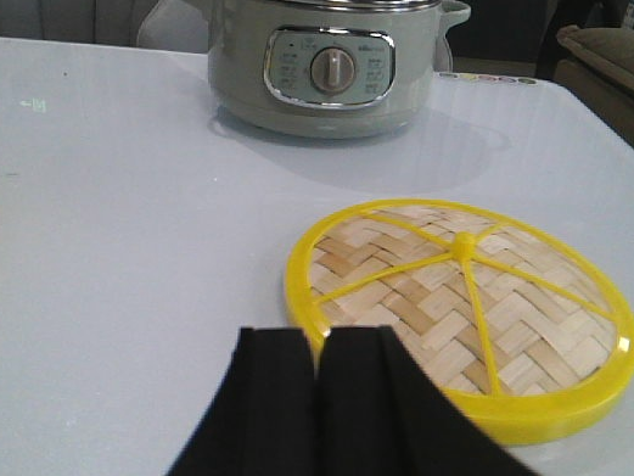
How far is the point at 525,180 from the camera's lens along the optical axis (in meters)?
0.58

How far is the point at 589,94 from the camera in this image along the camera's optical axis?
4.851 feet

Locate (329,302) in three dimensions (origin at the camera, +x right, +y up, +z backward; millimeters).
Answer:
(7, -39, -361)

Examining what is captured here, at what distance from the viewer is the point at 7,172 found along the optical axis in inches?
19.89

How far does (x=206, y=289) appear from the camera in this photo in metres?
0.40

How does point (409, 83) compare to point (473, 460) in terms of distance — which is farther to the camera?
point (409, 83)

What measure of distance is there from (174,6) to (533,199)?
2.049 ft

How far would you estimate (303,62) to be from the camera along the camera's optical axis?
539mm

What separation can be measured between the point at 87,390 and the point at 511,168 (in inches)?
17.66

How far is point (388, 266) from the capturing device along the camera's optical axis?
37.9 cm

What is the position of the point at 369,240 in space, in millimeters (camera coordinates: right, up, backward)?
(36, -2, -409)

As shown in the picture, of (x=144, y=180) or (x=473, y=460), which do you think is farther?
(x=144, y=180)

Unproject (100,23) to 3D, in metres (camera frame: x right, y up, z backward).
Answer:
(-0.514, 0.508, -1.404)

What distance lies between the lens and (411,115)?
622 mm

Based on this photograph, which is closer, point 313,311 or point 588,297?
point 313,311

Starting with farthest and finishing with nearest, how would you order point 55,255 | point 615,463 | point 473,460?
1. point 55,255
2. point 615,463
3. point 473,460

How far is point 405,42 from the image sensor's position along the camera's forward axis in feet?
1.84

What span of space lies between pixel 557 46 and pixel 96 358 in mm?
1719

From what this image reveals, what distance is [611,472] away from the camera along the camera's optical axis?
0.30 m

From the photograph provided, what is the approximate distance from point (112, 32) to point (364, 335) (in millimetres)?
1466

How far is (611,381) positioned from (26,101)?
0.61m

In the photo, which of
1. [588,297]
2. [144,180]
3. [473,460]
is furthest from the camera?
[144,180]

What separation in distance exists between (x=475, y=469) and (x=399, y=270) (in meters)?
0.30
